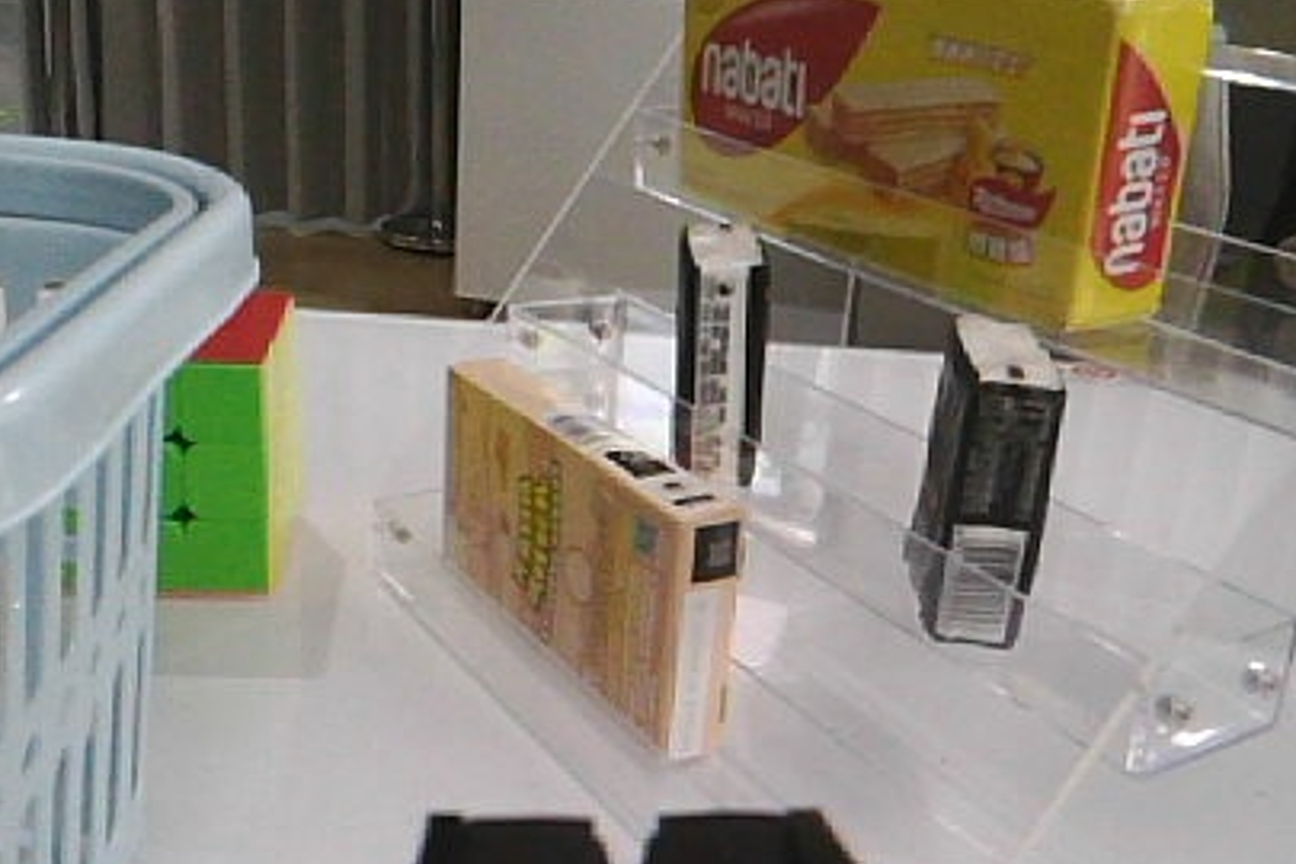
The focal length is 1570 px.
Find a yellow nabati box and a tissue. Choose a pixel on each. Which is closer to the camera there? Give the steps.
Yellow nabati box: at (948, 100), depth ≈ 45.9 cm
Tissue: at (987, 478), depth ≈ 39.5 cm
Depths: 39.5 < 45.9
Closer to the camera: tissue
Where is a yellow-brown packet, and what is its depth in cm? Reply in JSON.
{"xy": [593, 545], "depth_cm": 49.8}
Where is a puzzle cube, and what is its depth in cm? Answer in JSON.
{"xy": [228, 452], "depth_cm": 55.6}
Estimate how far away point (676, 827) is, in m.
0.113
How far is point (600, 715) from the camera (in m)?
0.511
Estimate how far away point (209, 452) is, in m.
0.555
